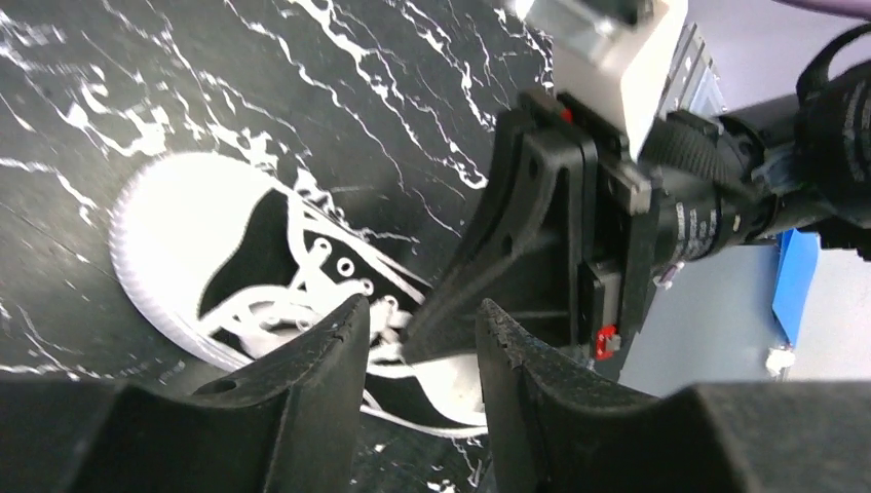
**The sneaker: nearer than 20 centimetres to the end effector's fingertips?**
yes

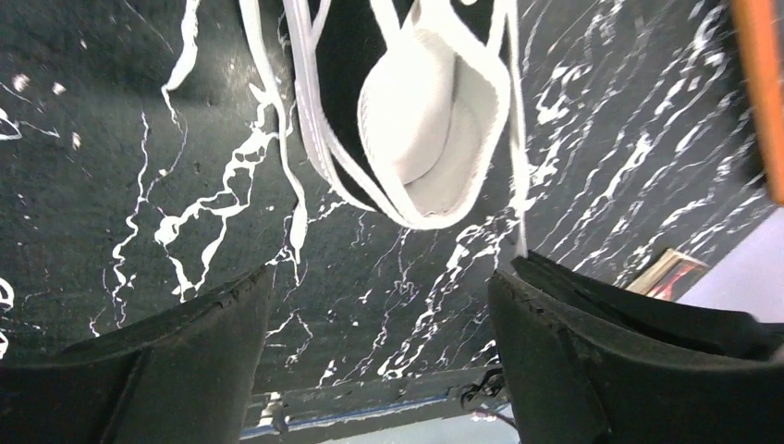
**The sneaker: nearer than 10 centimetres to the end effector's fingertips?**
yes

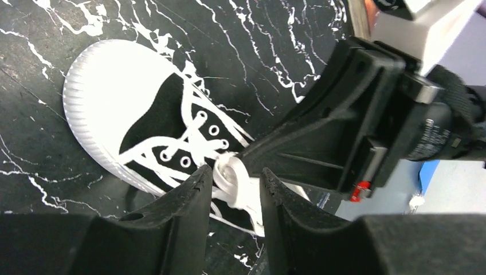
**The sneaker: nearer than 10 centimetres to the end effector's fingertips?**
yes

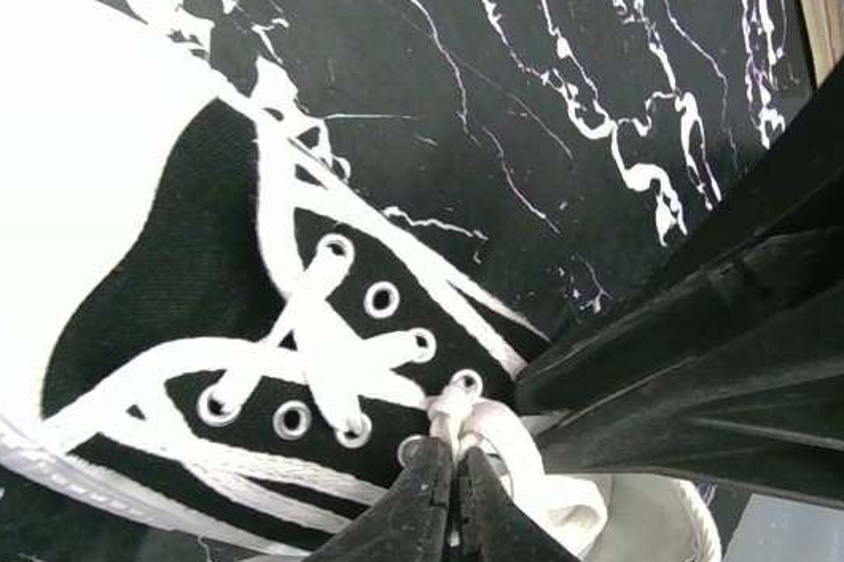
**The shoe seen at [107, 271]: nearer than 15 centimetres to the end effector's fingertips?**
yes

